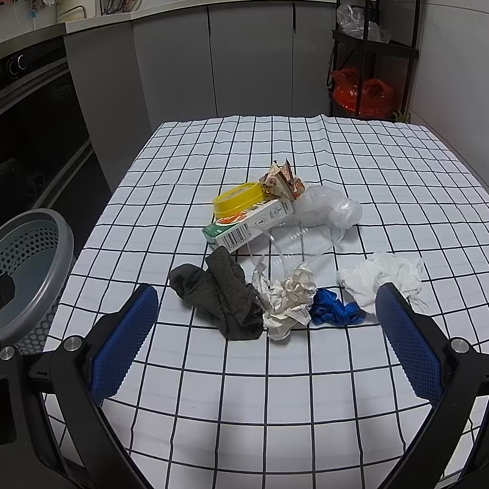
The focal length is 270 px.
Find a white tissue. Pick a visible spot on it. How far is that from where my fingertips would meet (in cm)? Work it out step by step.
Where the fingertips would meet: at (269, 292), depth ≈ 12.9 cm
White tissue: at (286, 301), depth ≈ 22.3 cm
Forward = object depth − fingertip depth = 22.3 − 12.9 = 9.4 cm
Right of the fingertips ≈ 1.5 cm
Down from the fingertips ≈ 3.5 cm
Distance = √(forward² + right² + down²) = √(9.4² + 1.5² + 3.5²) = 10.1 cm
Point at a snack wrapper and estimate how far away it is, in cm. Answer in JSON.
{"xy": [281, 184], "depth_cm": 29.3}
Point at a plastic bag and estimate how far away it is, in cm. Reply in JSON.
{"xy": [349, 17], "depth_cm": 72.7}
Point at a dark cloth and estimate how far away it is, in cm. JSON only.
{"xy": [220, 291], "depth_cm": 24.3}
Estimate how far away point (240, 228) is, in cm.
29.0
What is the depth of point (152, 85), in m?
1.074
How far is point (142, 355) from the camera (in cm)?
22.1
